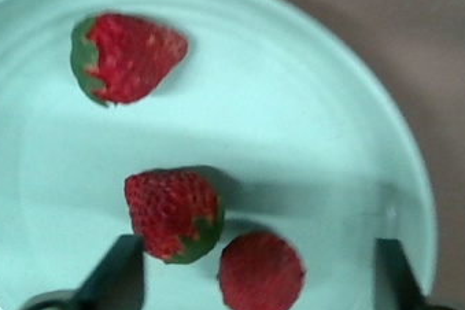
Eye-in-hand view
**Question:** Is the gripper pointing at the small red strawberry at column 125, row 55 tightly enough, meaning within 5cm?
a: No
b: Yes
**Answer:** a

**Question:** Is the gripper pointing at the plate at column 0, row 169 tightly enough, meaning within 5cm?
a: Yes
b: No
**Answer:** b

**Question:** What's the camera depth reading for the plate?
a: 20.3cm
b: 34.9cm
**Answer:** a

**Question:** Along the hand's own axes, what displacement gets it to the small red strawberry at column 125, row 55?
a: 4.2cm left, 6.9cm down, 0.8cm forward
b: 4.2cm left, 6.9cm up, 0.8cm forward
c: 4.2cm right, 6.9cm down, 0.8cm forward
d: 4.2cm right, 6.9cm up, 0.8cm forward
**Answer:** b

